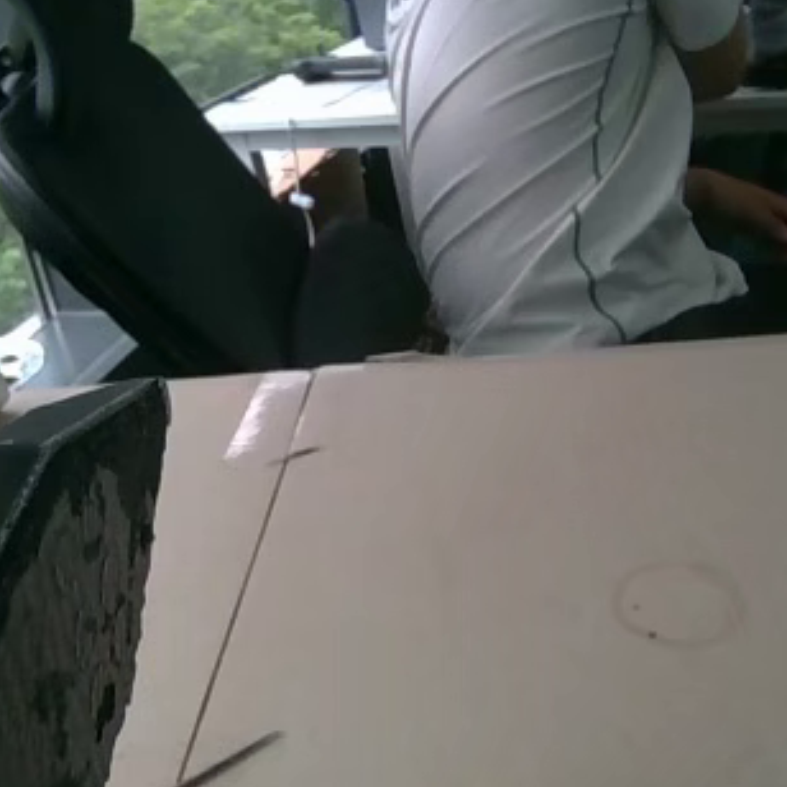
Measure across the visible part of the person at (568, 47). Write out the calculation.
True size: about 35.2 cm
Edge pixels: (387, 47), (744, 47)
Apparent size = 744 - 387 = 357 px
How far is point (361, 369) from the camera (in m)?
0.594
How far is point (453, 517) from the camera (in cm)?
44.2
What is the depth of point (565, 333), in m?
0.960
